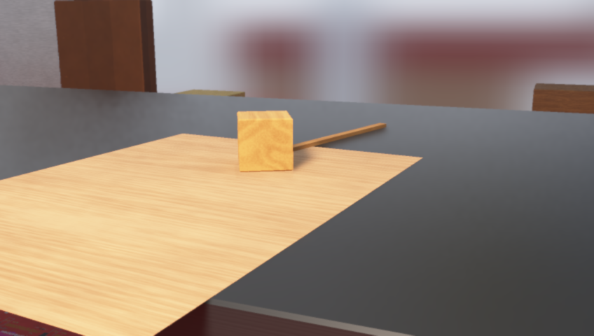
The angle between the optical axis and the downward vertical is 77 degrees.
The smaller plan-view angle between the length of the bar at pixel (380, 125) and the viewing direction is 38 degrees.
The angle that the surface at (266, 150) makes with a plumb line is 0 degrees.
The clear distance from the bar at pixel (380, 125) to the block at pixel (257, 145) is 9 millimetres.
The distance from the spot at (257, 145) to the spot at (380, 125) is 249 millimetres.
